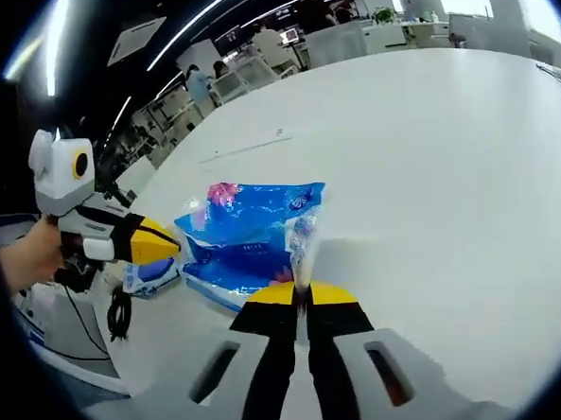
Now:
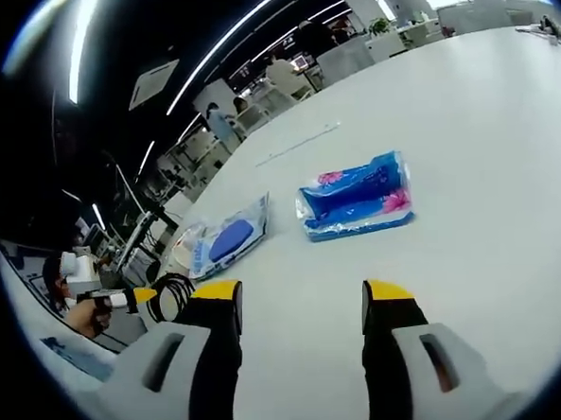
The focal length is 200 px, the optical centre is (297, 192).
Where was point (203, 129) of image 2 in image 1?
[183, 87]
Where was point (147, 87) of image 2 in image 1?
[128, 43]
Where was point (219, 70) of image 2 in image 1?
[207, 30]
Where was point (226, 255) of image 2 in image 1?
[151, 281]
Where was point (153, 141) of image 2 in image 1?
[130, 96]
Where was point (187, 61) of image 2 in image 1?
[174, 21]
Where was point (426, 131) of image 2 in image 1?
[395, 195]
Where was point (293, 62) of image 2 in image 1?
[283, 34]
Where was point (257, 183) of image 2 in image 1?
[194, 188]
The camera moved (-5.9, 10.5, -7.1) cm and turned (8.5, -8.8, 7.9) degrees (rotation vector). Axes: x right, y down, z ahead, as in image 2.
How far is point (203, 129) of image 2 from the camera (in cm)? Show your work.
In image 1: (183, 87)
Lens distortion: too large to triangulate
Depth ~ 512.9 cm
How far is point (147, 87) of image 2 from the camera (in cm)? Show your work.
In image 1: (128, 43)
Lens distortion: too large to triangulate
Depth ~ 235.2 cm
